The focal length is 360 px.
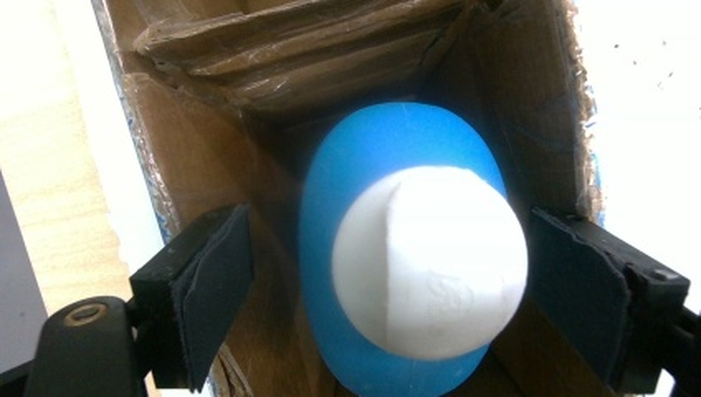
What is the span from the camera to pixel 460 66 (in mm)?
138

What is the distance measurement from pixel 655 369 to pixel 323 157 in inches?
2.93

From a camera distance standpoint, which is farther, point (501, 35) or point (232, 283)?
point (501, 35)

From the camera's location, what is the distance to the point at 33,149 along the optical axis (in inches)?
10.72

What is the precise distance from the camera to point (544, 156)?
96 millimetres

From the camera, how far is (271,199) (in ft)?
0.54

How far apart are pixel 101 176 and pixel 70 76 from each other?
0.08 m

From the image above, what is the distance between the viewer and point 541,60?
8.8cm

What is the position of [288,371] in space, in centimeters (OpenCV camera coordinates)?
(-2.3, 6.3, 13.0)

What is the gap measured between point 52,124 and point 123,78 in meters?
0.26

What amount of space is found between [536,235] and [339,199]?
47 mm

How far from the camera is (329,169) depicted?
3.27 inches

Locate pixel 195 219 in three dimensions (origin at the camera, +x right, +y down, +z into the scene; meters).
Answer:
(-0.037, 0.005, 0.086)

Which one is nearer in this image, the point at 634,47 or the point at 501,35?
the point at 501,35

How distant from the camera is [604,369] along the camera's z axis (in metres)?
0.07

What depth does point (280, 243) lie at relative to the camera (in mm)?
159

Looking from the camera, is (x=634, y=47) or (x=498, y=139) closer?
(x=498, y=139)

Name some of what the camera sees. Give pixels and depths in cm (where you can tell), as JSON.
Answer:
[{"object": "blue bottle", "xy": [389, 166]}, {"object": "white cap", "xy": [430, 262], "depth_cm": 5.2}]
